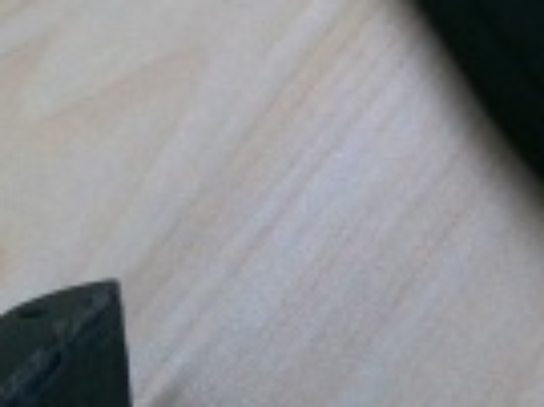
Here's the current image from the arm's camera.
Of the pair the surface at column 147, row 98 and the surface at column 175, row 392, the one farther out is the surface at column 147, row 98.
Looking through the camera, the surface at column 155, row 263 is about 12.1 centimeters away.
Of the surface at column 421, row 384 and the surface at column 231, row 114, the one in front from the camera's view is the surface at column 421, row 384.
Seen from the camera, the surface at column 509, row 78 lies at a depth of 11.6 centimeters.
The surface at column 485, row 227 appears at a camera distance of 11.7 centimeters.
The real-world distance between the surface at column 155, row 263 and the surface at column 509, row 78 is approximately 5.4 centimeters.
The estimated distance from the surface at column 421, row 384 to the surface at column 231, row 114 is 5.0 centimeters.
